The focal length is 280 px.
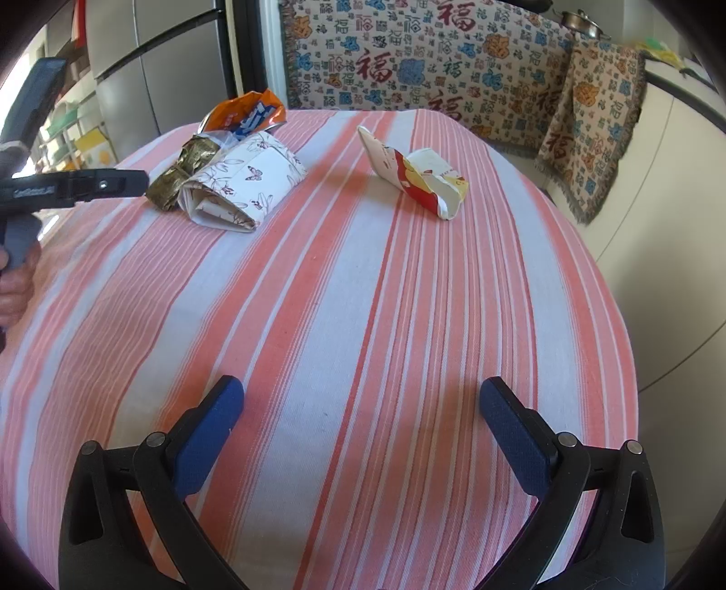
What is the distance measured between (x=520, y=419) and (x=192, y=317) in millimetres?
154

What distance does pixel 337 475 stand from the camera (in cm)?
9.0

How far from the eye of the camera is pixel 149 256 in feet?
0.516

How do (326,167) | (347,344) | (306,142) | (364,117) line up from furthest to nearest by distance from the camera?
(364,117) → (306,142) → (326,167) → (347,344)

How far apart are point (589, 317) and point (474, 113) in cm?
90.3

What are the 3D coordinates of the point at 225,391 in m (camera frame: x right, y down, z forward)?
(-0.050, 0.033, 0.092)

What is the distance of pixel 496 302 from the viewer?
0.132 meters

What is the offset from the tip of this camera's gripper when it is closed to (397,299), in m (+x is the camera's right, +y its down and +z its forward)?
(0.017, -0.038, 0.008)

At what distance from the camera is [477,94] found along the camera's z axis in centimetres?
65.8

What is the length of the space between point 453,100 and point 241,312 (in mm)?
938

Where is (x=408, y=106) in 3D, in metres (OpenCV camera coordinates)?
(0.158, -0.641, 0.753)

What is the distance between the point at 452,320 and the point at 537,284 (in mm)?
61

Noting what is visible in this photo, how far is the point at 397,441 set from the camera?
0.098 m

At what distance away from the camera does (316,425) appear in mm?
102

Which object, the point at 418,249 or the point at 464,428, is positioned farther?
the point at 418,249

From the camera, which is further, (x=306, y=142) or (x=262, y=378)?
(x=306, y=142)

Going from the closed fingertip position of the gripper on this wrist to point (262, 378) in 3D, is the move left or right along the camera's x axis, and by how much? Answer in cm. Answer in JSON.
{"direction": "left", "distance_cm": 4.3}

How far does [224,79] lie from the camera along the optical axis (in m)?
0.655

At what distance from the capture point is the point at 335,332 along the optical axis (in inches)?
4.98

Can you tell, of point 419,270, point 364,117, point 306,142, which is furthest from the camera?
point 364,117

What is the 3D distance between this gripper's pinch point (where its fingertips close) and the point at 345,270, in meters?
0.057

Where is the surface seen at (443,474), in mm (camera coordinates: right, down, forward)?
(31, 66, 89)

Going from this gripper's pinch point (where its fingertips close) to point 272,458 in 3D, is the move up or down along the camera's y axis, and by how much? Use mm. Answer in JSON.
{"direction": "down", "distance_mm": 24}

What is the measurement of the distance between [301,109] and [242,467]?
104.0 centimetres

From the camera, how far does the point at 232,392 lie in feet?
0.319

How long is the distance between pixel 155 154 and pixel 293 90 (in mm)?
694

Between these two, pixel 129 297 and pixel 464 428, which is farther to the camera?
pixel 129 297
